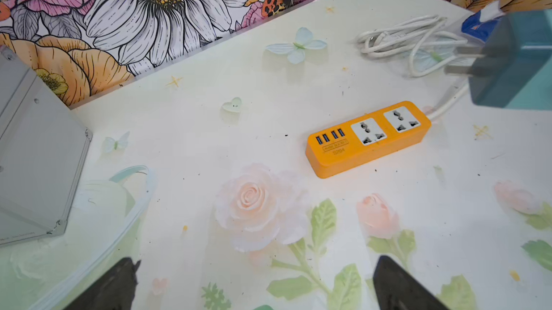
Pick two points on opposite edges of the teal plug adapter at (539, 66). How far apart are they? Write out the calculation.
Physical size ≈ 4.4 cm
Opposite edges: (539, 11), (539, 110)
Size in the image = 110 − 11 = 99 px
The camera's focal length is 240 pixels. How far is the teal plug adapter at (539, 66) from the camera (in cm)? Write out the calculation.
Distance = focal length × physical size / size in the image = 240 × 4.4 / 99 = 10.7 cm
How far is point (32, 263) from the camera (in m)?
0.294
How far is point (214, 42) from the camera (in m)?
0.548
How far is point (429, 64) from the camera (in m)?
0.426
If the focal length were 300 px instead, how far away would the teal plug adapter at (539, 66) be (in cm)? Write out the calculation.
Distance = focal length × physical size / size in the image = 300 × 4.4 / 99 = 13.3 cm
